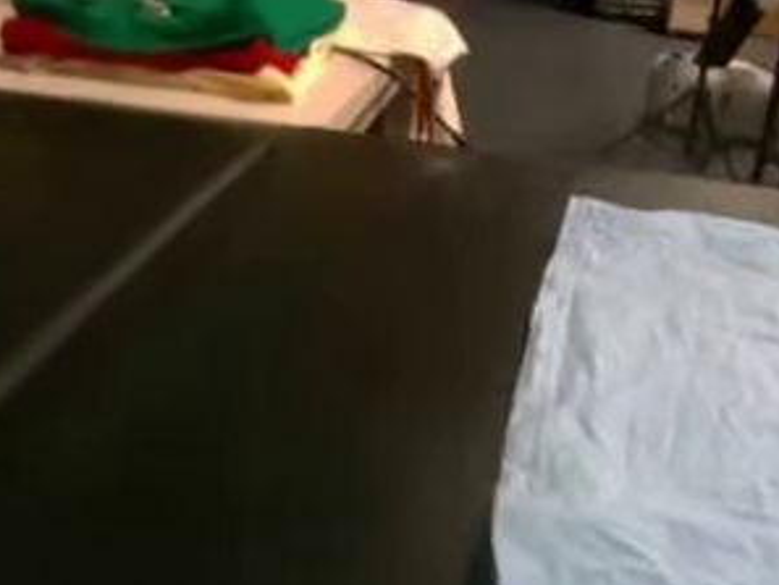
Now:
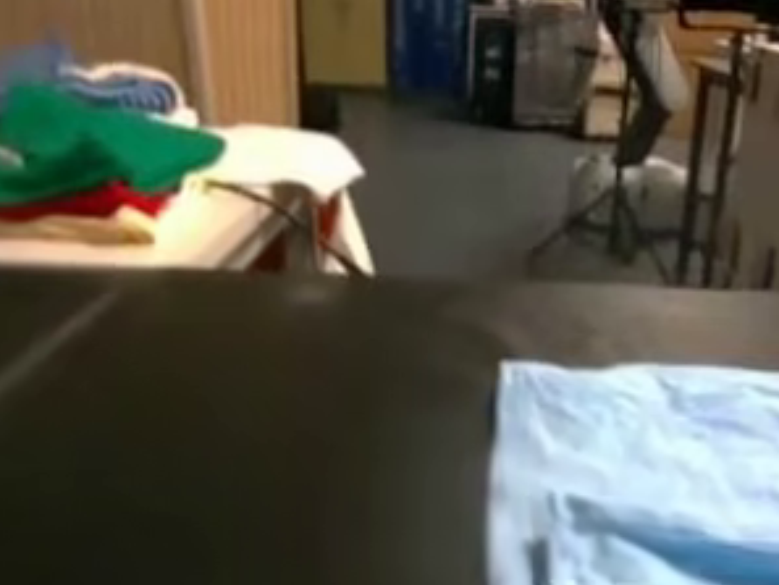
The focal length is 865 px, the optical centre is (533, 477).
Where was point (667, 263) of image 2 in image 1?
[742, 172]
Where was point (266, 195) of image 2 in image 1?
[385, 64]
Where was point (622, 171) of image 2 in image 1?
[706, 72]
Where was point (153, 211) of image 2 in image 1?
[290, 71]
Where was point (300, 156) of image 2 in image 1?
[412, 28]
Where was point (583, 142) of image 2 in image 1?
[665, 37]
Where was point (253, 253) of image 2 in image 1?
[367, 121]
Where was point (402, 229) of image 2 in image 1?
[475, 113]
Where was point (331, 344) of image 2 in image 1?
[467, 211]
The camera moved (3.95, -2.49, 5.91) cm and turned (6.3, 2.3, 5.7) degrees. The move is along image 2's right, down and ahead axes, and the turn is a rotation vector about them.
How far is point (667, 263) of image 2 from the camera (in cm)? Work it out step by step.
Same point in image 1: (742, 172)
Lens distortion: small
Corrected for the turn = (742, 172) rotated by (-6.3, -2.3, -5.7) degrees = (674, 261)
Disparity in x = 674 - 667 = 7 px, too small to triangulate
Depth ≈ 339.5 cm
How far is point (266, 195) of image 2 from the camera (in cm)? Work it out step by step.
Same point in image 1: (385, 64)
Lens distortion: small
Corrected for the turn = (385, 64) rotated by (-6.3, -2.3, -5.7) degrees = (322, 190)
Disparity in x = 322 - 266 = 56 px
Pixels from centre = 322 - 533 = -211 px
Depth = (focal length * move right - pixels from centre * move ahead) / disparity = (865 * 3.95 - (-211) * 5.91) / 56 = (3416.75 - (-1247.01)) / 56 = 4663.76 / 56 = 83.3 cm
